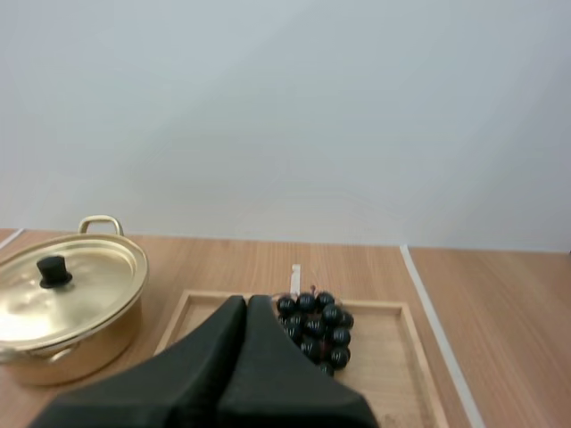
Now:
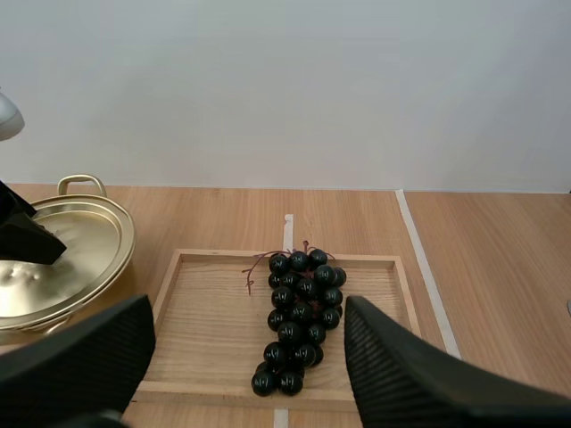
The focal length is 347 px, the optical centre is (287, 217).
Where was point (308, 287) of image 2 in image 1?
[315, 325]
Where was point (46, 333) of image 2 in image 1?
[52, 359]
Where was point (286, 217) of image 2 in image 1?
[294, 267]
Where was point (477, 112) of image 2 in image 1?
[473, 171]
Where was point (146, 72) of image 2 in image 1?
[172, 129]
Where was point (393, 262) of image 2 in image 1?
[400, 309]
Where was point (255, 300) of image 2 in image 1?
hidden
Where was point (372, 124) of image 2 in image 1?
[375, 180]
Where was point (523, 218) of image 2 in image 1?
[527, 274]
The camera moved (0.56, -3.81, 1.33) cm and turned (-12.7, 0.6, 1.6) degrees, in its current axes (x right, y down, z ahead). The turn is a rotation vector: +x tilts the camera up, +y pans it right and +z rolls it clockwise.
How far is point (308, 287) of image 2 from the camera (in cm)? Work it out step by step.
Match in image 1: (315, 325)
Lens distortion: small
With the camera's turn undone = (315, 325) rotated by (12.7, -0.6, -1.6) degrees = (312, 244)
Parallax in y = 244 − 287 = -43 px
Pixels from centre = 244 − 217 = 27 px
Depth = (focal length × move down − pixels from centre × move ahead) ÷ parallax = (347 × (-3.81) − 27 × 1.33) ÷ (-43) = (-1322.07 − 35.91) ÷ (-43) = -1357.98 ÷ (-43) = 31.6 cm
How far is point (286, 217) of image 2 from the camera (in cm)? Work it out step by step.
Match in image 1: (294, 267)
Lens distortion: small
With the camera's turn undone = (294, 267) rotated by (12.7, -0.6, -1.6) degrees = (291, 190)
Parallax in y = 190 − 217 = -27 px
Pixels from centre = 190 − 217 = -27 px
Depth = (focal length × move down − pixels from centre × move ahead) ÷ parallax = (347 × (-3.81) − (-27) × 1.33) ÷ (-27) = (-1322.07 − (-35.91)) ÷ (-27) = -1286.16 ÷ (-27) = 47.6 cm
